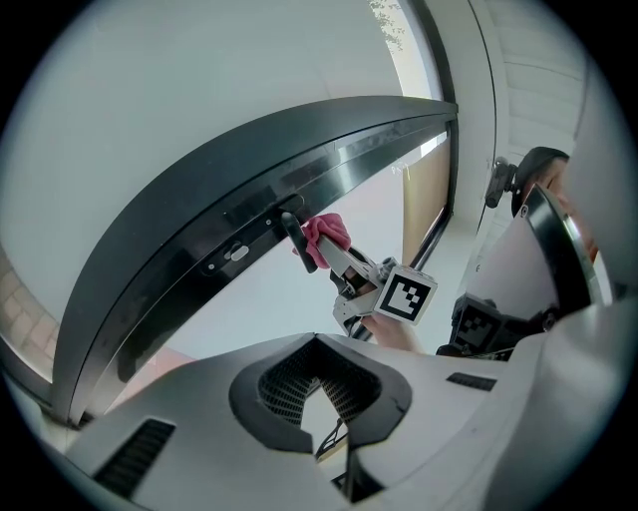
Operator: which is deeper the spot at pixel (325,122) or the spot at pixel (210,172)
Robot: The spot at pixel (325,122).
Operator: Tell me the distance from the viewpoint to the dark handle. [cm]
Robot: 25.5 centimeters.
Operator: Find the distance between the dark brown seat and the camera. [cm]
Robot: The camera can't see the dark brown seat from here.
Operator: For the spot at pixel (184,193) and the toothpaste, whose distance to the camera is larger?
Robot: This photo doesn't show any toothpaste.
